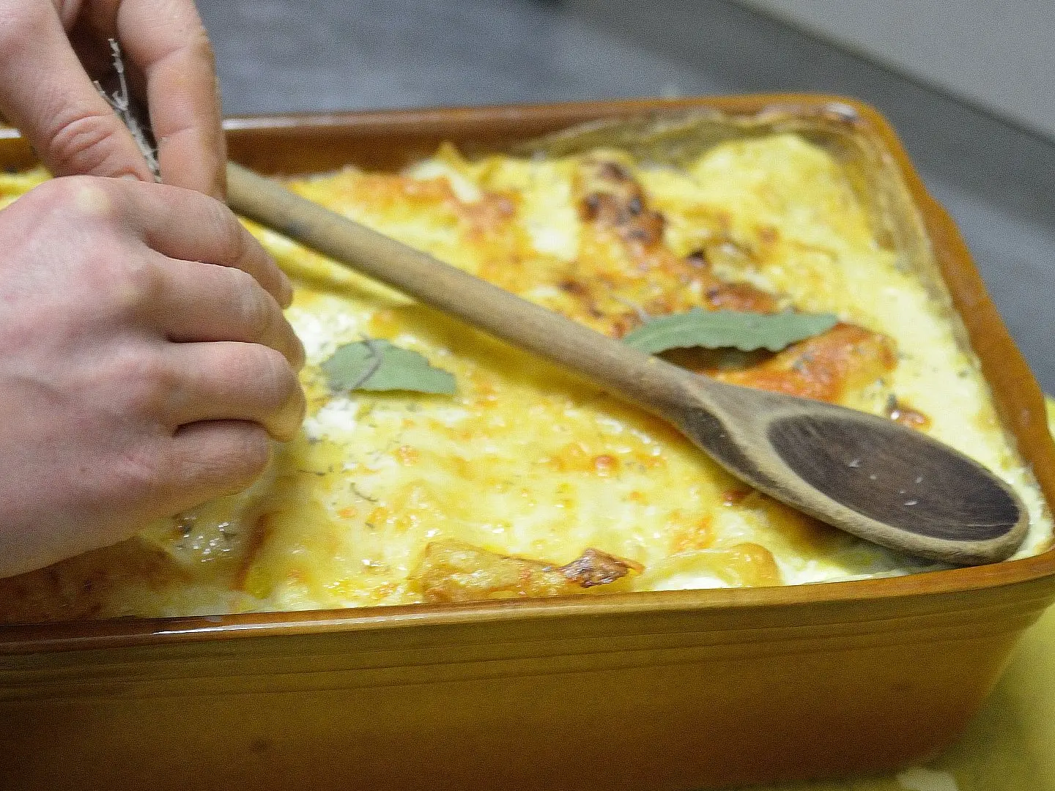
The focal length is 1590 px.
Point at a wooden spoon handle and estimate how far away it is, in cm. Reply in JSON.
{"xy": [459, 293], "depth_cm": 45.1}
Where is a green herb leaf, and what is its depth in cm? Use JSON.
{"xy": [728, 331], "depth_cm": 46.8}
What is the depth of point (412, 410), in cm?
44.9
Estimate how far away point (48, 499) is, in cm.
34.7
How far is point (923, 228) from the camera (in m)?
0.49
